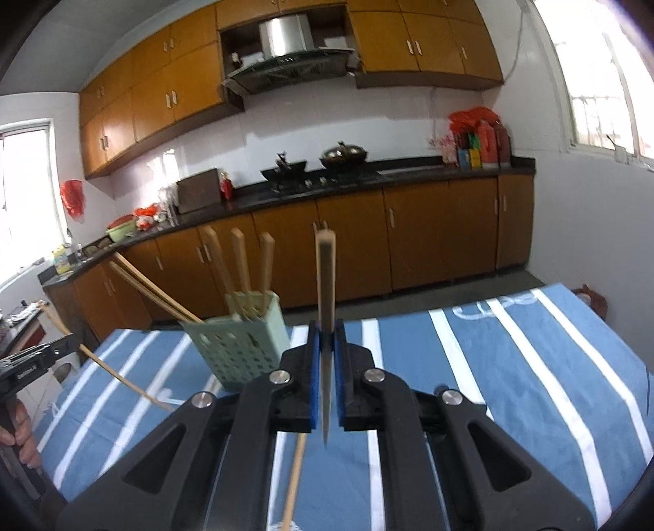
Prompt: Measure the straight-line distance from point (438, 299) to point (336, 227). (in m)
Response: It comes to 0.797 meters.

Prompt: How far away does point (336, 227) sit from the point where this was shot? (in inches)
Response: Estimated at 55.9 inches.

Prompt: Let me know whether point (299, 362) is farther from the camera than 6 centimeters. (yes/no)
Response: yes

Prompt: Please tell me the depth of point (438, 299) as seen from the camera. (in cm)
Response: About 149.2 centimeters from the camera.

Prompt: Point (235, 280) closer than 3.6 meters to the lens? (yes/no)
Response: yes

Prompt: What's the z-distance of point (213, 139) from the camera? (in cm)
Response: Roughly 170.5 centimeters from the viewpoint.

